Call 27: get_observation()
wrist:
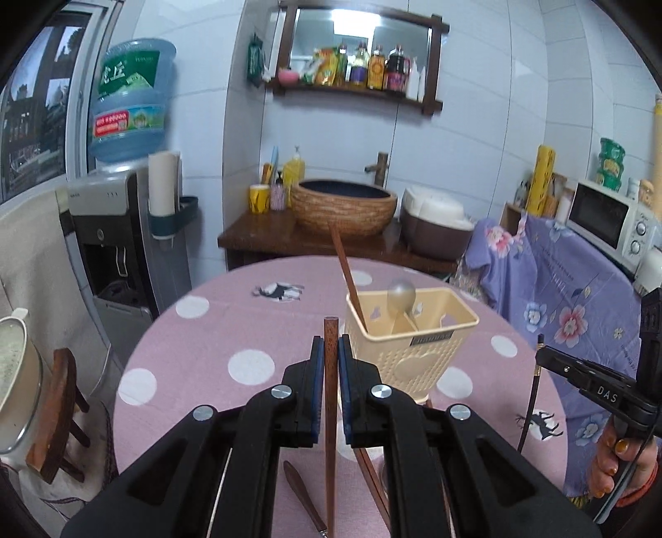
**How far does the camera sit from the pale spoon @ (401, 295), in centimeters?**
27.8 centimetres

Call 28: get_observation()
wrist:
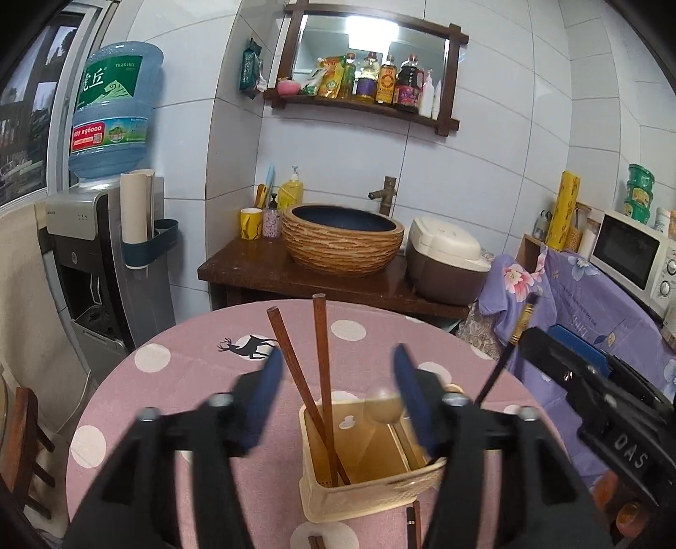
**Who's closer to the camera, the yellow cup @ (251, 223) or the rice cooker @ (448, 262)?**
the rice cooker

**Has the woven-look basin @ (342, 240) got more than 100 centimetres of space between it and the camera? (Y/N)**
N

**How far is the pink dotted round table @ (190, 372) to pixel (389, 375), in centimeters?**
32.7 centimetres

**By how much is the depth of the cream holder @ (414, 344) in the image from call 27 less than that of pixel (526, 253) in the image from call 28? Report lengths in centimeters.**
78.6 centimetres

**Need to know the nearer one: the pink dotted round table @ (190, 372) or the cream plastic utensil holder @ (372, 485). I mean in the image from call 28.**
the cream plastic utensil holder

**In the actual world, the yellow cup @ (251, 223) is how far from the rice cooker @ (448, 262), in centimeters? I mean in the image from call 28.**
67.2 centimetres

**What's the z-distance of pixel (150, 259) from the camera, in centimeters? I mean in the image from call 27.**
60.6 centimetres

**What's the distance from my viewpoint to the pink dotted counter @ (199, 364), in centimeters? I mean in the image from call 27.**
32.7 centimetres

